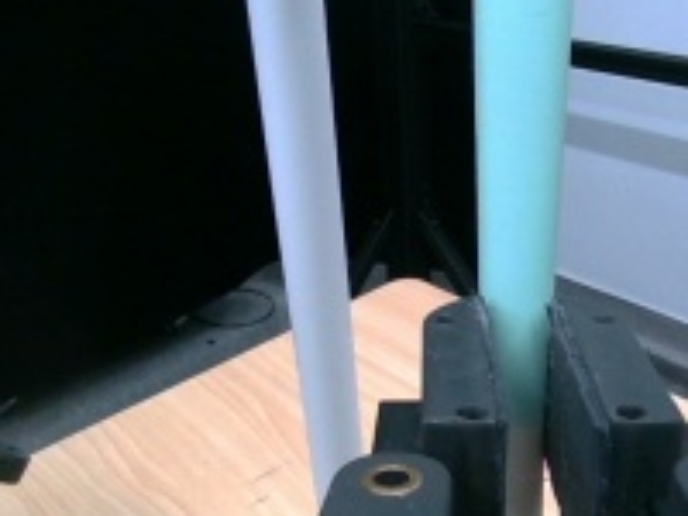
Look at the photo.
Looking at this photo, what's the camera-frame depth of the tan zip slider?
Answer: Not in frame.
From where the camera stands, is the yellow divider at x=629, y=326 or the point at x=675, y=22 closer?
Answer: No yellow divider in this image.
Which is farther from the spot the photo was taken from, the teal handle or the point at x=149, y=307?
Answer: The point at x=149, y=307.
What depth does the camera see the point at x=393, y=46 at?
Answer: 1.52 m.
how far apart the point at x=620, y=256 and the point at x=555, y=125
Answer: 1.68 m.
